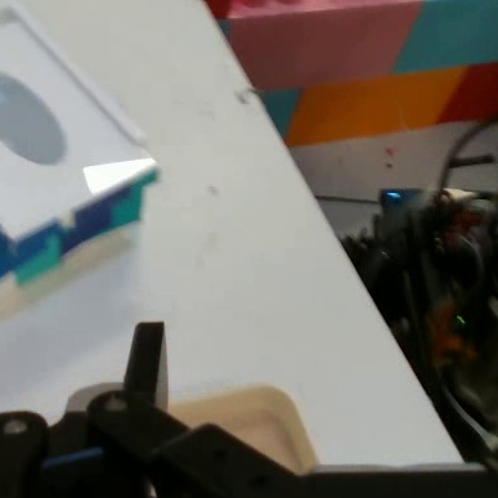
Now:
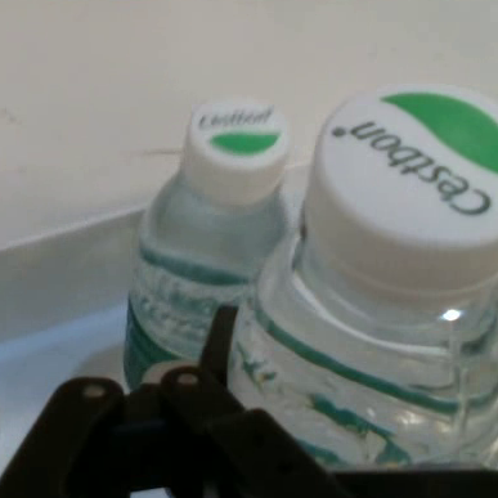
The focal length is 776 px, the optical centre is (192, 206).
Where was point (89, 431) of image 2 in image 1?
on the gripper
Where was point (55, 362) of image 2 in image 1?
out of view
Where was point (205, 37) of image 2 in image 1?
out of view
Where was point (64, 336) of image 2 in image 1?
out of view
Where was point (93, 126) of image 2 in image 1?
out of view
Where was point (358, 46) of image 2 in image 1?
out of view
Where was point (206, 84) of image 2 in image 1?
out of view
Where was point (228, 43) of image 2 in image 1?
out of view
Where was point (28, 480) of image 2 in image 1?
on the gripper
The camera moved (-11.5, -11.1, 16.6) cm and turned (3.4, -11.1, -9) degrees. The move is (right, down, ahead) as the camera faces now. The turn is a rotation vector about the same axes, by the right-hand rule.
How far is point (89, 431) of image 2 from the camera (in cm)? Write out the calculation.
Match in image 1: it moves with the camera, so can't triangulate
Depth by eye ≈ 11.9 cm
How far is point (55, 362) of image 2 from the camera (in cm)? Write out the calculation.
Match in image 1: out of view, so can't triangulate
Depth by eye ≈ 39.3 cm
